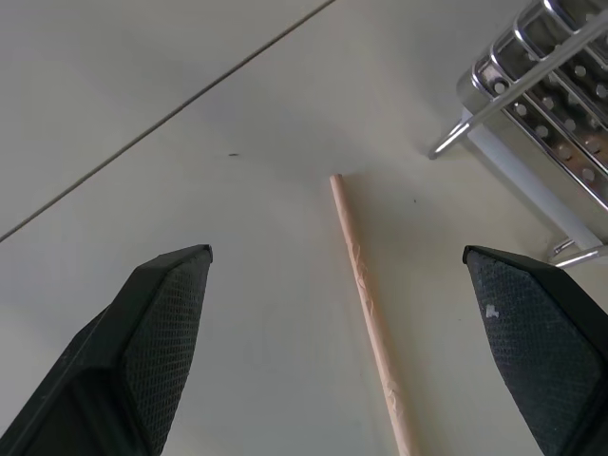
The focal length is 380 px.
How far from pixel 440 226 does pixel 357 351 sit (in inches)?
2.10

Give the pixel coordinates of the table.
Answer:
(142,96)

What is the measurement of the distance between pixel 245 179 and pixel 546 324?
0.336 feet

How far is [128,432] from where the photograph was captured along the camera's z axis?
0.199 feet

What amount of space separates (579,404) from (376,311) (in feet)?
0.237

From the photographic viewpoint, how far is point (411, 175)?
0.140 metres

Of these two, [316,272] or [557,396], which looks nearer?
[557,396]

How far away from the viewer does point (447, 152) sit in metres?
0.145

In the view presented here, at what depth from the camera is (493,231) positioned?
136 millimetres

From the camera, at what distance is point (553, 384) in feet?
0.222

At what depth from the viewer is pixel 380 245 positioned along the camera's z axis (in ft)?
0.441

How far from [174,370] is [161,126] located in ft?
0.321

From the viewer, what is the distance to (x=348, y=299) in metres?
0.130

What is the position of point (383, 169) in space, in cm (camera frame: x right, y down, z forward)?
(3.0, -2.3, 14.1)

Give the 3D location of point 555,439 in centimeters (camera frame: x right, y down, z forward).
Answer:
(4.3, 3.6, 6.4)

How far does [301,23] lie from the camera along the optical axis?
5.98 inches

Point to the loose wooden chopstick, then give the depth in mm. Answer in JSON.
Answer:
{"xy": [370, 309], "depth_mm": 130}

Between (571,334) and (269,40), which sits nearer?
(571,334)
